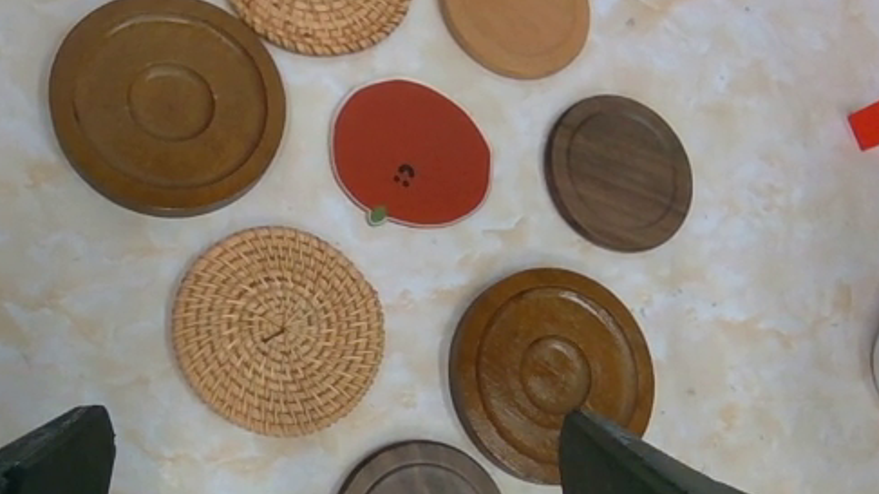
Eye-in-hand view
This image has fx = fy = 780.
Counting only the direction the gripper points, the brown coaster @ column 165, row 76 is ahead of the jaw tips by 25.0 cm.
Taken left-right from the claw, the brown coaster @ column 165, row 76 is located 7.8 cm to the left.
